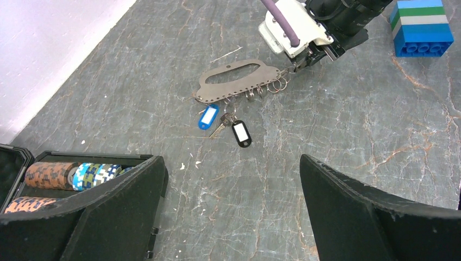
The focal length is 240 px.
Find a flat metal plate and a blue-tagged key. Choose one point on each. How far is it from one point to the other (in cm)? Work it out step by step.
Flat metal plate: pixel (234, 81), depth: about 41.7 cm
Blue-tagged key: pixel (208, 116), depth: about 39.3 cm
Gap across the image: about 7.6 cm
Depth gap = 41.7 - 39.3 = 2.4 cm
Straight-line distance = sqrt(gap across the image^2 + depth gap^2) = sqrt(7.6^2 + 2.4^2) = 8.0 cm
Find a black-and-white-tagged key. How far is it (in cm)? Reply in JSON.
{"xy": [242, 133], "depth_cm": 37.0}
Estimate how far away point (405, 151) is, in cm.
31.8
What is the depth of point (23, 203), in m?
0.308
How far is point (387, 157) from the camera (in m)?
0.319
